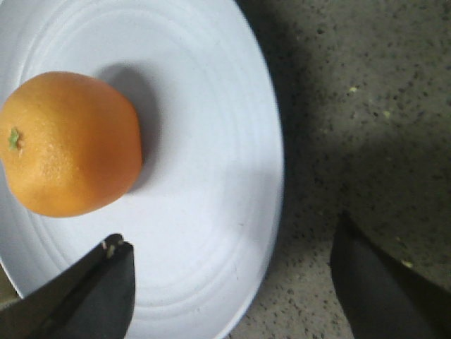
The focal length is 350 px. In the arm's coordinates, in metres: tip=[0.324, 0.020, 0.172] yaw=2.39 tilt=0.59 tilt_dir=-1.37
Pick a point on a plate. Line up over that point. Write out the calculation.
Plate: at (198, 215)
Going straight down, the gripper lands at: (267, 235)
Error right in the image: about -0.050 m
Error up in the image: about 0.000 m
Image right, in the arm's axes = (cos(yaw), sin(yaw)) = (cos(2.39), sin(2.39)) = (-0.731, 0.683)
Image up, in the arm's axes = (-sin(yaw), cos(yaw)) = (-0.683, -0.731)
Move = error right * image right + error up * image up = -0.050 * (-0.731, 0.683) + 0.000 * (-0.683, -0.731) = (0.037, -0.034) m
New position = tip + move = (0.324, 0.020) + (0.037, -0.034) = (0.361, -0.014) m
Length of the move = sqrt(0.037^2 + (-0.034)^2) = 0.050 m
Lined up already (within 0.02 m)? 0.050 >= 0.02, so no
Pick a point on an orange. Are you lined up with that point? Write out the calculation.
Orange: at (71, 157)
Going straight down, the gripper lands at: (267, 235)
Error right in the image: about -0.079 m
Error up in the image: about 0.035 m
Image right, in the arm's axes = (cos(yaw), sin(yaw)) = (cos(2.39), sin(2.39)) = (-0.731, 0.683)
Image up, in the arm's axes = (-sin(yaw), cos(yaw)) = (-0.683, -0.731)
Move = error right * image right + error up * image up = -0.079 * (-0.731, 0.683) + 0.035 * (-0.683, -0.731) = (0.034, -0.080) m
New position = tip + move = (0.324, 0.020) + (0.034, -0.080) = (0.358, -0.060) m
Length of the move = sqrt(0.034^2 + (-0.080)^2) = 0.087 m
Lined up (within 0.02 m)? 0.087 >= 0.02, so no
